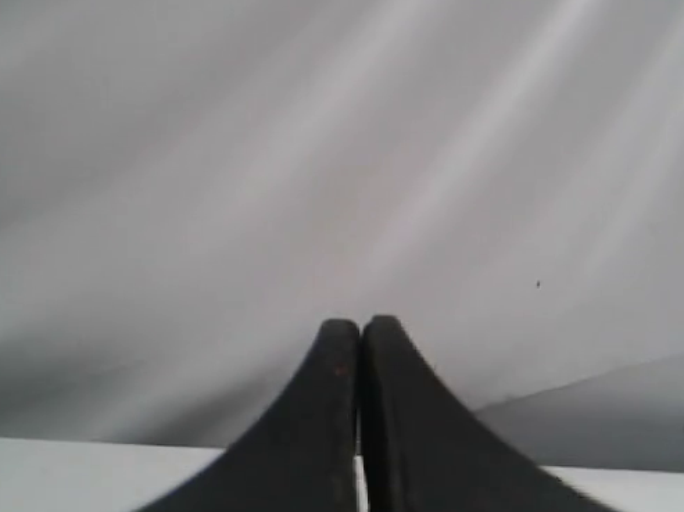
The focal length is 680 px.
the spot at (176, 218) observed depth (centimetres): 78
the spot at (310, 25) observed depth (centimetres): 68
the spot at (264, 379) observed depth (centimetres): 85
the spot at (282, 49) observed depth (centimetres): 69
the spot at (393, 165) observed depth (centimetres): 72
the spot at (472, 107) observed depth (centimetres): 69
